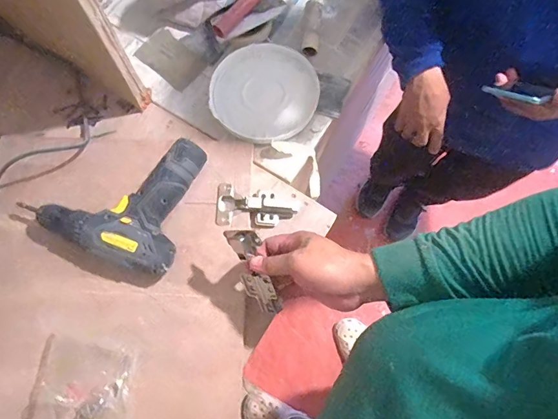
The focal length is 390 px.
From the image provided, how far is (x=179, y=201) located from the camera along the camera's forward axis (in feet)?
1.819

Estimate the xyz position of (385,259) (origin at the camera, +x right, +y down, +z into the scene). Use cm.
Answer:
(10.9, 5.1, 39.9)

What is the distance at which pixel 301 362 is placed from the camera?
1.394m

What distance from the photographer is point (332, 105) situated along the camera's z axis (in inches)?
24.87

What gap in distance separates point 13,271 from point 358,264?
0.457 metres

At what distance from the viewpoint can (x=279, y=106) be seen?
626 millimetres

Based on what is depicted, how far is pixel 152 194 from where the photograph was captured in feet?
1.699

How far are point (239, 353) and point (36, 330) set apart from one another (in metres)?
0.262

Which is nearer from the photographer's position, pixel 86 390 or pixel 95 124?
pixel 86 390

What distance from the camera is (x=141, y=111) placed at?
62.5 cm

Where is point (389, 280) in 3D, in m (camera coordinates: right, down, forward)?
(0.112, 0.072, 0.398)

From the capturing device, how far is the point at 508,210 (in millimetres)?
380

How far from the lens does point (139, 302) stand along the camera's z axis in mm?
519

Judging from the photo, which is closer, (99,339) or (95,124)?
(99,339)

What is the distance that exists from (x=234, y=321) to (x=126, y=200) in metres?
0.218

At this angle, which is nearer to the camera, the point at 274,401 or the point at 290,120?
the point at 290,120

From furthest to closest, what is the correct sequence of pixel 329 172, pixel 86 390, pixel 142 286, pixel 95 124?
pixel 329 172
pixel 95 124
pixel 142 286
pixel 86 390

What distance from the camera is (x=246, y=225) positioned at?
558mm

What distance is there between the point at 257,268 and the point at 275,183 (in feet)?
0.576

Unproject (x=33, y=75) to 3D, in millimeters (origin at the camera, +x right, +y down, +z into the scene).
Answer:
(-381, -207, 608)

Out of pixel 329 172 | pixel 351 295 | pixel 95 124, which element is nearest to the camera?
pixel 351 295

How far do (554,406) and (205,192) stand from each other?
456mm

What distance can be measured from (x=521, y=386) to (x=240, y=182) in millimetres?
420
